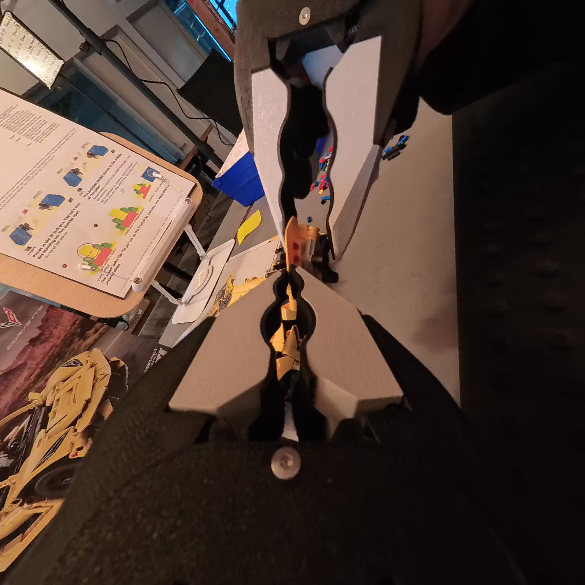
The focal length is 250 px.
Question: Judging from the image, how far is the surface at (438, 383) from the surface at (530, 288)? Use cm.
Answer: 12.2 cm

Question: Judging from the image, how far is the surface at (11, 118) from the surface at (123, 153)? Use cm.
Answer: 17.9 cm

Question: Judging from the image, how far is the surface at (256, 434) from the surface at (390, 177)? Use cm.
Answer: 33.5 cm

Question: Depth to the surface at (123, 153), please. Use cm.
Answer: 49.3 cm

Question: What is the depth separation between the surface at (438, 383) and the surface at (530, 288), the farther of the two? Use cm.
Answer: 7.1 cm

Question: Camera distance of the surface at (124, 152)? Use cm.
Answer: 49.5 cm

Question: Could you figure out which of the surface at (256, 434) and the surface at (390, 177) is farther away?
Answer: The surface at (390, 177)

